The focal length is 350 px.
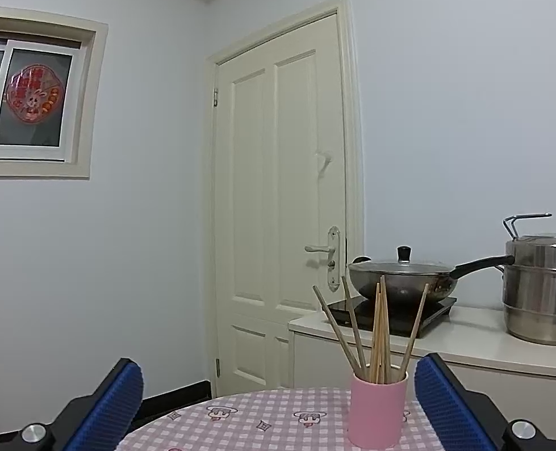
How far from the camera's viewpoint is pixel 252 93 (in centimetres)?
171.0

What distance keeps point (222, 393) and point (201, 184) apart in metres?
1.210

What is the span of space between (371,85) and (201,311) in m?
1.473

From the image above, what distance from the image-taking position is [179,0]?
1831 millimetres

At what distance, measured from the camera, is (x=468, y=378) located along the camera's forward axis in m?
0.569

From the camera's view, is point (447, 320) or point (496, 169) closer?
point (447, 320)

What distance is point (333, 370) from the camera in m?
0.784

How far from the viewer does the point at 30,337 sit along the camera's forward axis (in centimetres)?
123.0

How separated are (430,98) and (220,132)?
3.738ft

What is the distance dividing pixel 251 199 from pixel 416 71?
3.135ft

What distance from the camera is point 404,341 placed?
2.304 feet

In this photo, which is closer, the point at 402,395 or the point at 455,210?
the point at 402,395

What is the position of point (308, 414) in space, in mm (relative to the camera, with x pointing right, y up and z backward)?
(51, -311, -519)

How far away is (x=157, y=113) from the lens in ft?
5.799

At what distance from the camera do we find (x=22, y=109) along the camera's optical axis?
4.249ft

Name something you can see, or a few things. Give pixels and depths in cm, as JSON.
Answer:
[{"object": "pink cup", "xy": [377, 412], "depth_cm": 40.5}]

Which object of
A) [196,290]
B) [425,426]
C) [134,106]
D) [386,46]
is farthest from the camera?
[196,290]

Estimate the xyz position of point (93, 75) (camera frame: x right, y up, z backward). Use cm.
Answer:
(-91.5, 77.5, -147.6)
